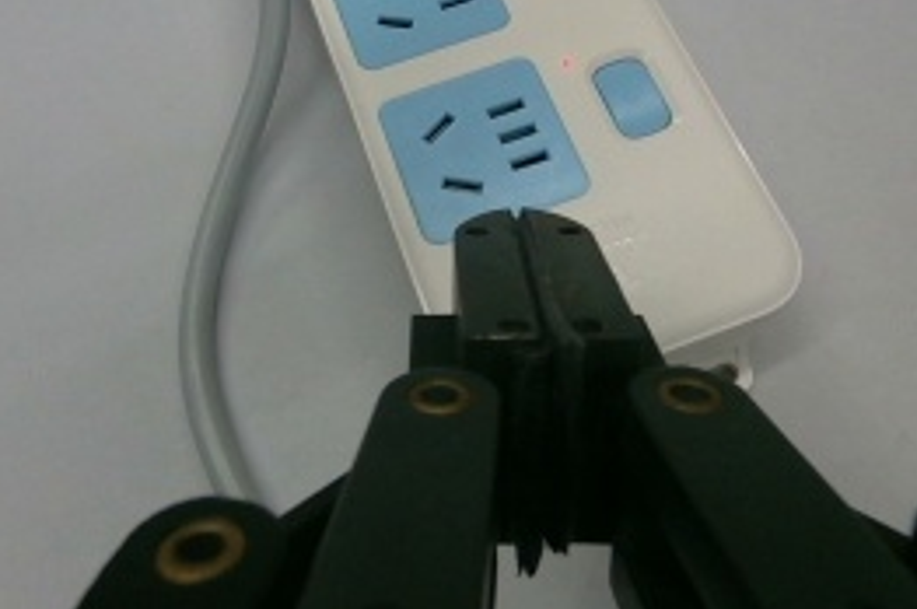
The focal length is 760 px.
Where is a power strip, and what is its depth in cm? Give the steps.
Location: (530, 96)
Edges: (372, 165), (653, 2)
Span in the image = sqrt((653 - 372)^2 + (165 - 2)^2) = 325 px
Actual span ≈ 7.2 cm
Depth = focal length * actual span / span in the image = 760 * 7.2 / 325 = 16.8 cm
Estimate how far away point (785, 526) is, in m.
0.055
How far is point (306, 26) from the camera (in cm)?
20.2
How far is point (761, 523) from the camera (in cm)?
5.6
